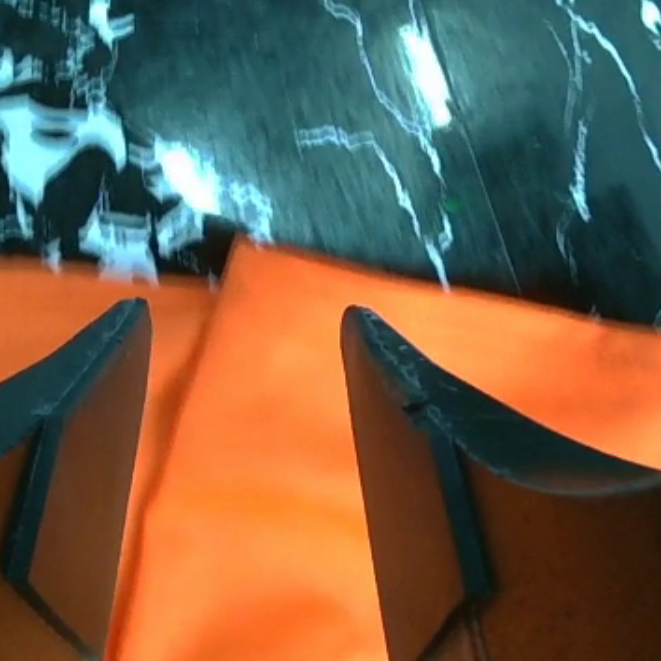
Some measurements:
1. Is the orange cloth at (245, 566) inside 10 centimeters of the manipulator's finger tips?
Yes.
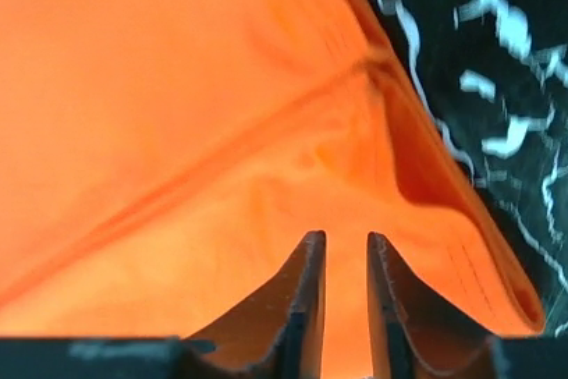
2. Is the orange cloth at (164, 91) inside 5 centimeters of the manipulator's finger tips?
No.
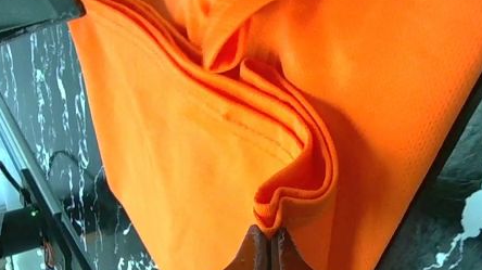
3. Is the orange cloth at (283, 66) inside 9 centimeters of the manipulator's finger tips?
Yes.
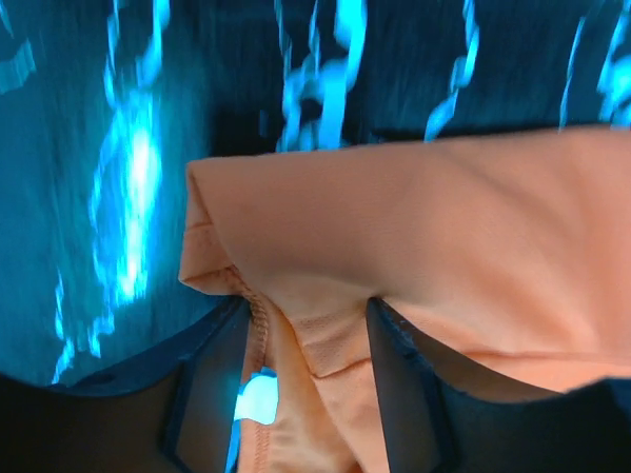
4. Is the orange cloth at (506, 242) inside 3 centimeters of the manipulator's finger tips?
No.
